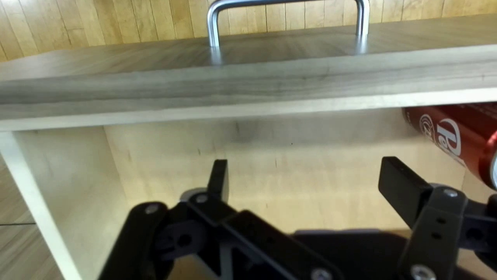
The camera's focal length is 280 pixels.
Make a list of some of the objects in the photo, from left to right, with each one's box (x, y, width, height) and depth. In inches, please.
- wooden drawer: [0, 15, 497, 265]; 10.1 in
- wooden drawer: [0, 157, 34, 67]; 16.1 in
- wooden drawer: [0, 225, 63, 55]; 12.9 in
- red soda can: [402, 103, 95, 86]; 6.7 in

